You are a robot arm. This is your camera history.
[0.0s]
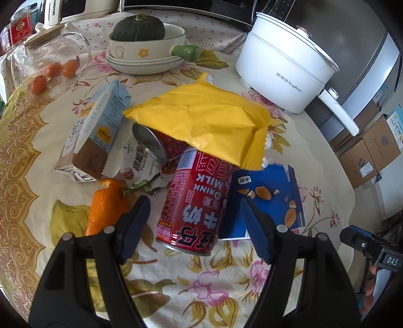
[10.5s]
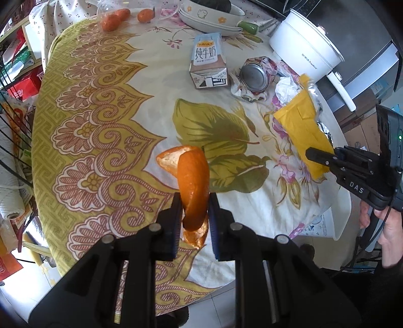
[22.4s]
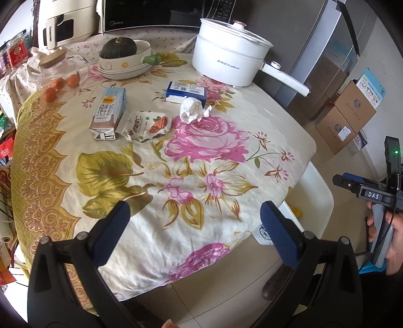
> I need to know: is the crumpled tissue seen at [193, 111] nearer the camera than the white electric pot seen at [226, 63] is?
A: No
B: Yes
B
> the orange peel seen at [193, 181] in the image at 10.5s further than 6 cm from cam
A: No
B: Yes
B
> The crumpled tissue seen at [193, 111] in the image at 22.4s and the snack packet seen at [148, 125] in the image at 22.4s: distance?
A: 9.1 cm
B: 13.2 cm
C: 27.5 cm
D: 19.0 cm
A
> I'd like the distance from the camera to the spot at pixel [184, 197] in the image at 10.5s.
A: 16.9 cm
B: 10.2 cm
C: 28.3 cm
B
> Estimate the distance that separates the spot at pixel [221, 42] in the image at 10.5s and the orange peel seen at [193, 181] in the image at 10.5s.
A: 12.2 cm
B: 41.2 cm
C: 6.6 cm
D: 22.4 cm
D
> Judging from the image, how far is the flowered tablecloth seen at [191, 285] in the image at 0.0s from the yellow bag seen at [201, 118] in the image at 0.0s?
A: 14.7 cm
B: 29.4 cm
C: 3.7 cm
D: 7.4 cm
A
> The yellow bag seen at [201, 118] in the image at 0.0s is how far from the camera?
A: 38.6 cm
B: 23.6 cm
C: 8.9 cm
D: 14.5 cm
C
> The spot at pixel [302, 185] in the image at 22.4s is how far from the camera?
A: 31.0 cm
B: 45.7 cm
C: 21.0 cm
B
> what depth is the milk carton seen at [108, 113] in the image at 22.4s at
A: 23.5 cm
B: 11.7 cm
A
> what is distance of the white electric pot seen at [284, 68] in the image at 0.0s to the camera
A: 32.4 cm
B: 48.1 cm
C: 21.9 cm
C
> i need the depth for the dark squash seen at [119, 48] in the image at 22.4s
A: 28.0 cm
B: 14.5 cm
A
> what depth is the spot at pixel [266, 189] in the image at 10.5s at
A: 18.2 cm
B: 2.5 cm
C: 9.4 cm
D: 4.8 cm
A
